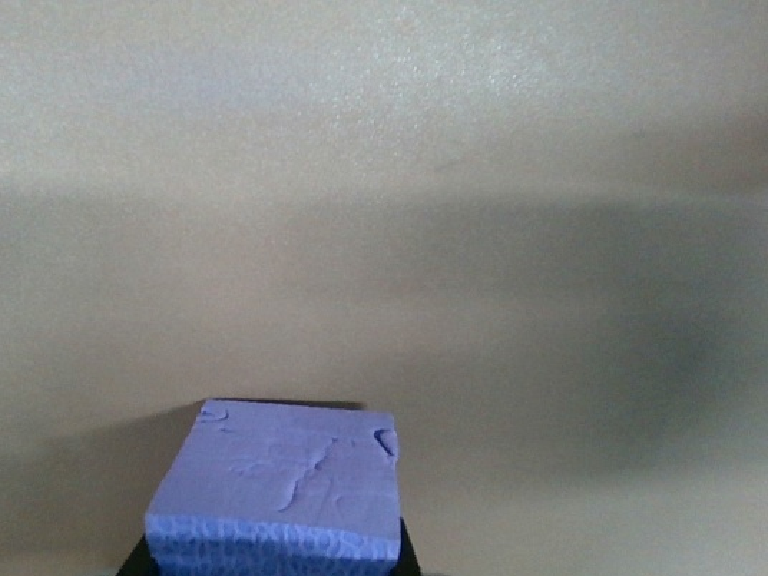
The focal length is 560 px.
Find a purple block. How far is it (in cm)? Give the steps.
Location: (272, 516)
Endpoints: (149, 544), (399, 542)
Span in the image = √((399 − 149)² + (544 − 542)²) = 250 px
Physical span ≈ 5.6 cm
Depth = focal length × physical span ÷ span in the image = 560 × 5.6 ÷ 250 = 12.5 cm
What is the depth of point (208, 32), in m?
0.146
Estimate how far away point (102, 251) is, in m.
0.159
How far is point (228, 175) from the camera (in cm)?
15.8
